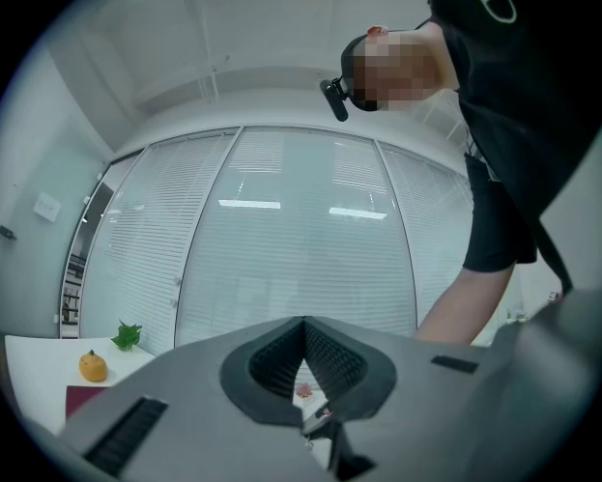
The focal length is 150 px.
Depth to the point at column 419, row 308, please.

Approx. 22 inches.

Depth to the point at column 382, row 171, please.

Approx. 35 inches.

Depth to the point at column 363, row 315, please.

Approx. 22 inches.

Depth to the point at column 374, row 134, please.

Approx. 42 inches.

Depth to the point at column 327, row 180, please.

Approx. 32 inches.

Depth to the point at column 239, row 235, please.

Approx. 26 inches.

